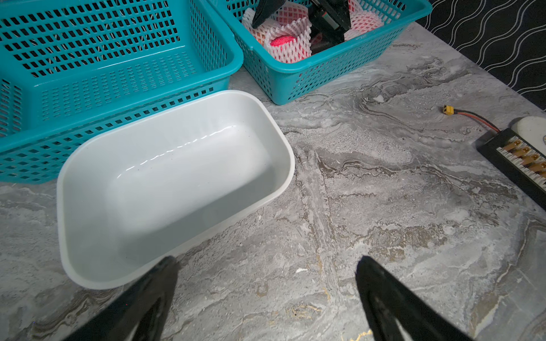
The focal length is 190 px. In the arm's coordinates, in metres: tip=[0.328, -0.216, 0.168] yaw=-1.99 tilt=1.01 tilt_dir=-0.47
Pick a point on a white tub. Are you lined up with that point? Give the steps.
White tub: at (165, 179)
Spot straight below the gripper: (260, 277)
Offset right in the picture: about -0.138 m
Offset up in the picture: about 0.115 m
Picture right, in the arm's axes = (cos(yaw), sin(yaw)) = (cos(-1.99), sin(-1.99)) = (-0.407, -0.913)
Picture up, in the arm's axes = (-sin(yaw), cos(yaw)) = (0.913, -0.407)
Move = offset right * picture right + offset up * picture up = -0.138 * (-0.407, -0.913) + 0.115 * (0.913, -0.407) = (0.161, 0.079) m
New position = tip + move = (0.328, -0.216) + (0.161, 0.079) = (0.489, -0.137) m
Length of the move = sqrt(0.161^2 + 0.079^2) = 0.179 m
Lined up (within 0.02 m)? 0.179 >= 0.02, so no
